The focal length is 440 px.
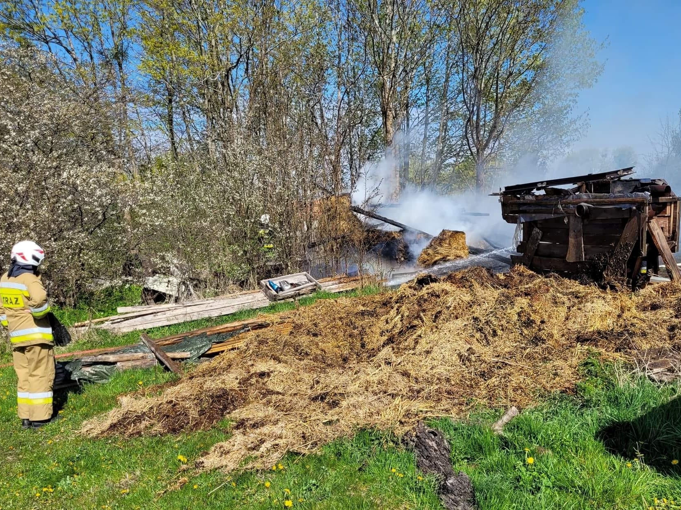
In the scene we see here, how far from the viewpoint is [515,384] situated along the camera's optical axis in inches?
171

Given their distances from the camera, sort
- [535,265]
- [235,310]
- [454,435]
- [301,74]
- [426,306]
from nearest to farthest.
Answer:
1. [454,435]
2. [426,306]
3. [535,265]
4. [235,310]
5. [301,74]

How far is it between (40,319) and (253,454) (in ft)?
11.9

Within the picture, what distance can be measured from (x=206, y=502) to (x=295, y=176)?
921 cm

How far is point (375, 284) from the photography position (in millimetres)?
10758

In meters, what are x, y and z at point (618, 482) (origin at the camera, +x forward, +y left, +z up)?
(2.88, -1.87, -1.54)

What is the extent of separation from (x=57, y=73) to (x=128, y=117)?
3.55 metres

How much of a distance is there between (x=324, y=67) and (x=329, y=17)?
4.95 metres

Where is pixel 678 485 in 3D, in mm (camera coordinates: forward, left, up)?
(2831, -2262, -1544)

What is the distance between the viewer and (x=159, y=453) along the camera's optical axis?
4.41 metres

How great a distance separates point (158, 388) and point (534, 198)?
6914 mm

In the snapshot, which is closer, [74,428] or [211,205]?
[74,428]

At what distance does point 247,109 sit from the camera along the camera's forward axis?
13240 mm

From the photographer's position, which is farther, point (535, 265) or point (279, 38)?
point (279, 38)

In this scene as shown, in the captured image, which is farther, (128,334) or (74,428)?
(128,334)

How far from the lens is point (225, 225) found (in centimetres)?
1165

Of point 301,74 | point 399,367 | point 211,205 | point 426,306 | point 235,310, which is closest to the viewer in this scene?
point 399,367

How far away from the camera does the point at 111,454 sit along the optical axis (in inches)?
178

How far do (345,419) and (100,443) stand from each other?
8.79 feet

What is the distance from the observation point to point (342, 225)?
39.5ft

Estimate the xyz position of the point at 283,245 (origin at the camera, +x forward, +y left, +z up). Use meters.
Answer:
(11.97, 1.52, 0.24)

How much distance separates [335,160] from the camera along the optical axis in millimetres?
12040

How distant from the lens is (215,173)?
11.7m
